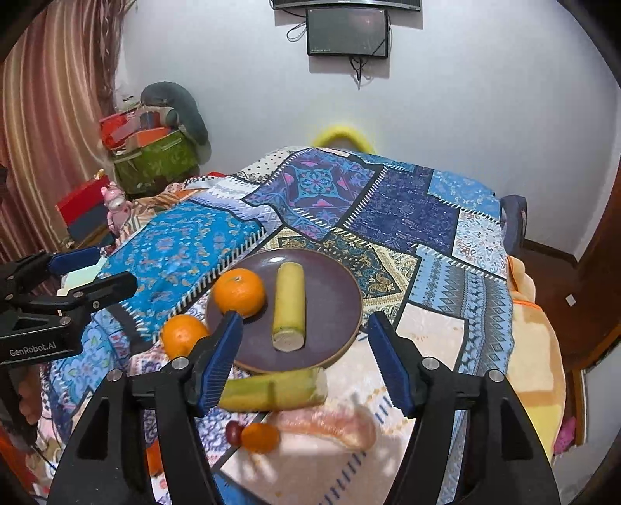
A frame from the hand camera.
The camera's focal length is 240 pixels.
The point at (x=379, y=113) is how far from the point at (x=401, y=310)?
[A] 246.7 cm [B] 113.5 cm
[B] 113.5 cm
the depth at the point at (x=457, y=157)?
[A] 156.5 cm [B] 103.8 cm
[B] 103.8 cm
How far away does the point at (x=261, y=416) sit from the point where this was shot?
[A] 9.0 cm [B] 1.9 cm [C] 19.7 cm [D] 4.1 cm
[C] 19.7 cm
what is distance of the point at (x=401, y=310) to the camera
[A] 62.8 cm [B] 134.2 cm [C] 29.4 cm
[C] 29.4 cm
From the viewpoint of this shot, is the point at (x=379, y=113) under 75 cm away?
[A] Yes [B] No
[B] No
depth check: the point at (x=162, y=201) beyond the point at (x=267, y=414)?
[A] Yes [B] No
[A] Yes
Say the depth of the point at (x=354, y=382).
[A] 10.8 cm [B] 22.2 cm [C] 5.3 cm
[B] 22.2 cm
